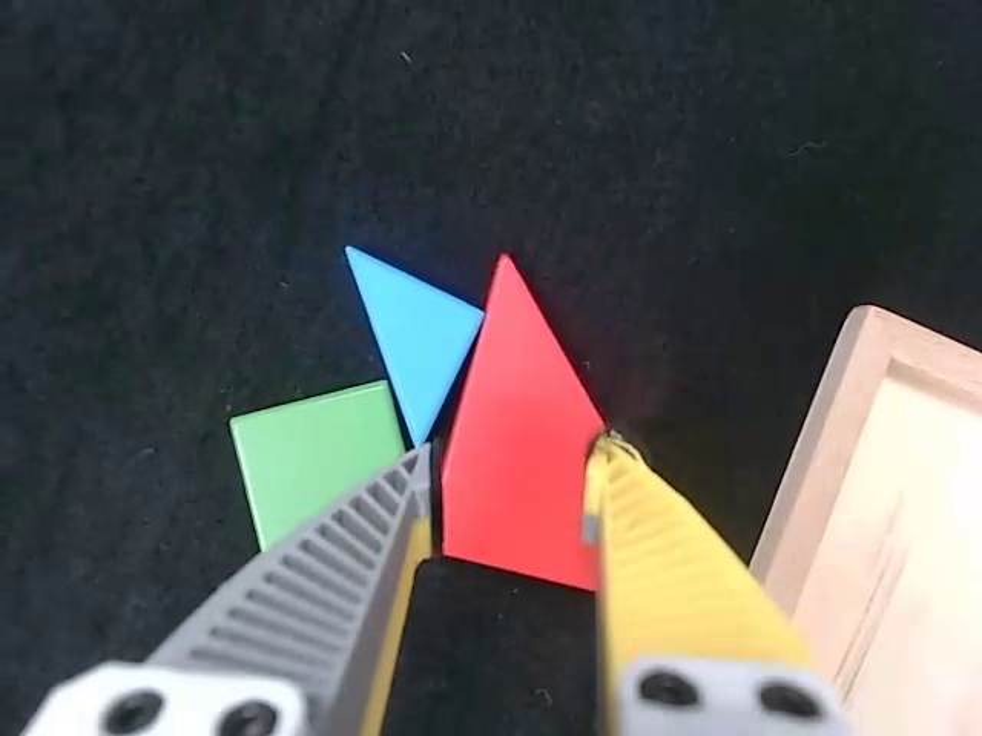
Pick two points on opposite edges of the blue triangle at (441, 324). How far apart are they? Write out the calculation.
True span ≈ 2.4 cm
Opposite edges: (378, 347), (481, 311)
Span in the image = √((481 − 378)² + (347 − 311)²) = 109 px
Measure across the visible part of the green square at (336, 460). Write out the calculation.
True span ≈ 3.5 cm
Opposite edges: (244, 484), (402, 444)
Span in the image = √((402 − 244)² + (484 − 444)²) = 163 px
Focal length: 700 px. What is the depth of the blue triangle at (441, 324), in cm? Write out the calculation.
Distance = focal length × true span ÷ span in the image = 700 × 2.4 ÷ 109 = 15.4 cm
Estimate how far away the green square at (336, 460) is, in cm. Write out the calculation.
Distance = focal length × true span ÷ span in the image = 700 × 3.5 ÷ 163 = 15.0 cm
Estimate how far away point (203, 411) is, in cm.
15.8
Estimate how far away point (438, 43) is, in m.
0.164
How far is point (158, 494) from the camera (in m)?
0.157
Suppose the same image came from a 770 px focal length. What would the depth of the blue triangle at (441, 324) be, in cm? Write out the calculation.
Distance = focal length × true span ÷ span in the image = 770 × 2.4 ÷ 109 = 17.0 cm
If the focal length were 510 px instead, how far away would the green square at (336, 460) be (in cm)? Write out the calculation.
Distance = focal length × true span ÷ span in the image = 510 × 3.5 ÷ 163 = 11.0 cm
